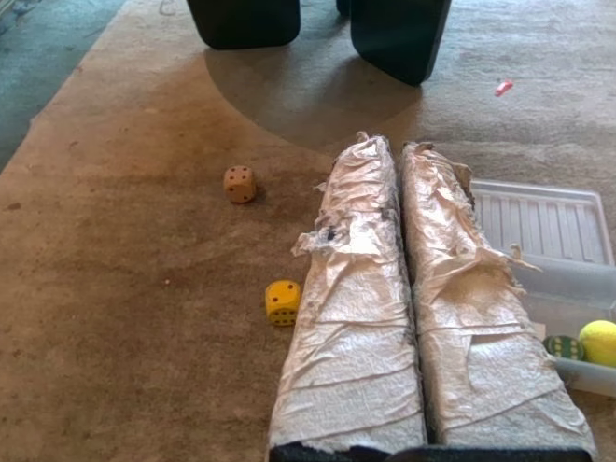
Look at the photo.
1. Estimate how far from the lens point <361, 16> is. Report lengths in mm. Just the number.
1327
2. Depth estimate for point <126, 174>, please. Report lengths in mm. Just the number.
1155
3. What's the z-distance of point <260, 125> from the camera (mm)? Just the number.
1237
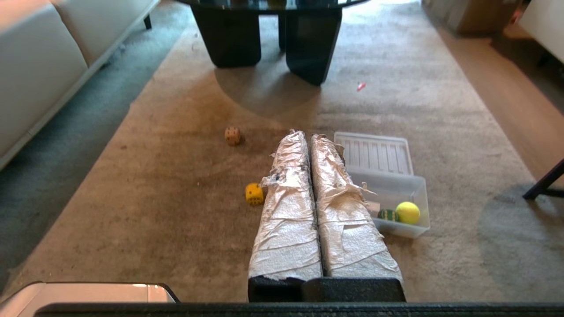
4. Estimate how far from the lens point <204, 132> is. Report lengths in mm. Just the number.
1096
5. Depth estimate for point <491, 19>, please. Report lengths in mm. Just the number.
1620
6. What's the z-distance of point <421, 131> from the camera (mm)? Just the number.
1095
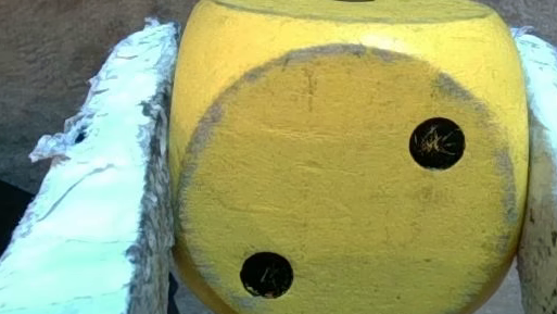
7. Estimate how far from the lens point <61, 73> is. Report lengths in mm. Just the number.
517
8. Depth estimate for point <79, 36>, please. Report lengths in mm. Just the number.
503
9. What's the z-distance of point <70, 48> from the camera (mm)? Just the number.
508
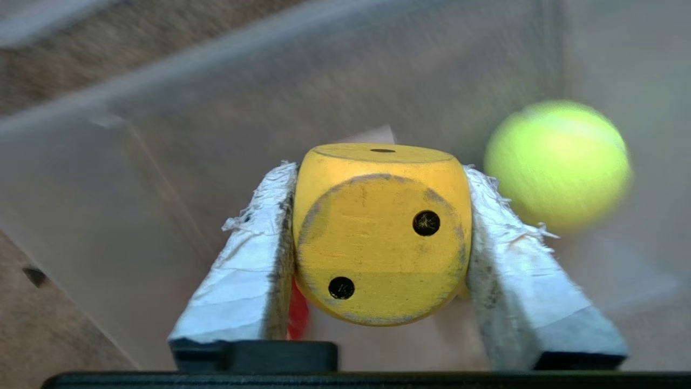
10. Estimate how far from the lens point <244, 130> is. Report lengths in mm. Just the number.
191
11. Depth estimate for point <576, 96>, please. Report lengths in mm. Just the number.
209
12. What's the z-distance of point <572, 219> from the camera (mm)? Just the number.
175
